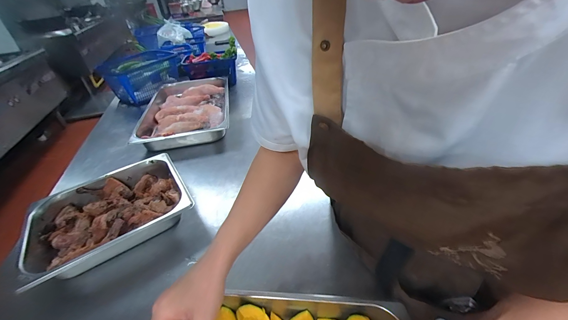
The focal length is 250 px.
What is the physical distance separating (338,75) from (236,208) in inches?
8.86

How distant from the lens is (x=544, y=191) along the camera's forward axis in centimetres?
16.2

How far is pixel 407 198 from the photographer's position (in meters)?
0.224

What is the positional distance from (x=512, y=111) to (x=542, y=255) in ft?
0.391

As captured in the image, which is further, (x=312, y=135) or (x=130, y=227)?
(x=130, y=227)

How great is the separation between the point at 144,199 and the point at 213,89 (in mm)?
676

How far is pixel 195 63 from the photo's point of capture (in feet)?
3.779

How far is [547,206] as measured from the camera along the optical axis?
0.547ft

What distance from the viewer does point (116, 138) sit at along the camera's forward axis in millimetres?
921

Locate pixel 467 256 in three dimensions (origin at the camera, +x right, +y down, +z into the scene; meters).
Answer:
(0.180, 0.095, 0.242)

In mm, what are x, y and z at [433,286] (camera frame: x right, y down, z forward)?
(207, 176, 341)

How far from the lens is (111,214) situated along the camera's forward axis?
0.539m

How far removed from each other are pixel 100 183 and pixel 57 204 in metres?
0.098

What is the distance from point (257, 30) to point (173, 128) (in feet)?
2.341

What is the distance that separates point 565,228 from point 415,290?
0.240 meters

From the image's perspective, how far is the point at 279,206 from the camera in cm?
39.3

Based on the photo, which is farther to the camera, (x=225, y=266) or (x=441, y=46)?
(x=225, y=266)

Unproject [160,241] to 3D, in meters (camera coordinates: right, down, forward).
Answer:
(-0.280, 0.186, 0.560)

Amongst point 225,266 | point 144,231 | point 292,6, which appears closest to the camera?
point 292,6

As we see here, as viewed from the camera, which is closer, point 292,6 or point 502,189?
point 502,189

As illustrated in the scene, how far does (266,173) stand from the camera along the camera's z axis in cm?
37.6

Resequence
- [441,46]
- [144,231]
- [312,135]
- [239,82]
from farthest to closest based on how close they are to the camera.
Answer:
[239,82]
[144,231]
[312,135]
[441,46]

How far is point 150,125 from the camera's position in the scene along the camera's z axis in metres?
0.925
